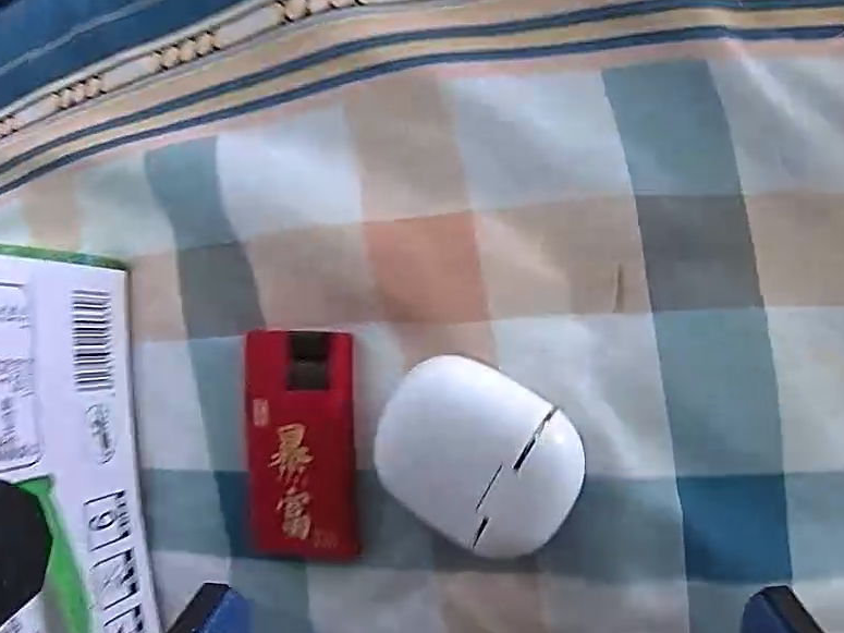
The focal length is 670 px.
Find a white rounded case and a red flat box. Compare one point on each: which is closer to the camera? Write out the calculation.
White rounded case: pixel (480, 455), depth ≈ 17.4 cm
Red flat box: pixel (301, 445), depth ≈ 19.4 cm
Depths: 17.4 < 19.4
Closer: white rounded case
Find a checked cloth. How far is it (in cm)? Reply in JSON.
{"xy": [827, 377], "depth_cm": 16.2}
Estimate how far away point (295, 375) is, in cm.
19.2
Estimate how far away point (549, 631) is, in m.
0.189
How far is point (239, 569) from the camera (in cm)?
21.0
